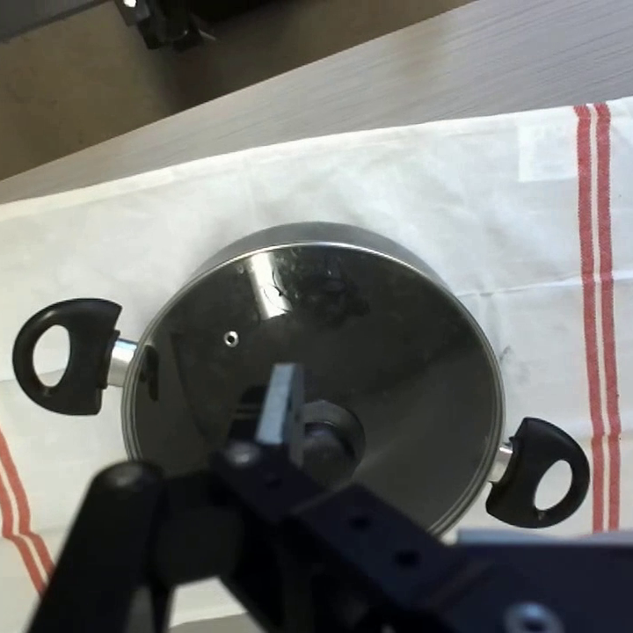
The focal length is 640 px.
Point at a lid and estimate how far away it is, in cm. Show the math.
Pixel: (324, 306)
Endpoints: (145, 333), (501, 412)
Apparent size = √((501 - 145)² + (412 - 333)²) = 365 px
Actual size ≈ 23.2 cm
Depth = focal length × actual size / apparent size = 640 × 23.2 / 365 = 40.7 cm
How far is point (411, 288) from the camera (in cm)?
39.1
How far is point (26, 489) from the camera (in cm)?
56.3
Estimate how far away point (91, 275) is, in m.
0.497
